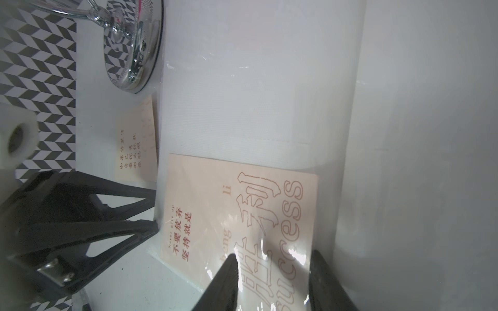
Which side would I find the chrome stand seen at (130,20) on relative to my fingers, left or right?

left

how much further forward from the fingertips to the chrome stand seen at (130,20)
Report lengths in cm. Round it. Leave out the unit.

20

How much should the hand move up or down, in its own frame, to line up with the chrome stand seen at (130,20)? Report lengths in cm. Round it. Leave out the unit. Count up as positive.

14

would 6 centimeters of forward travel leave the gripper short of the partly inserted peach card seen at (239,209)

Nope.

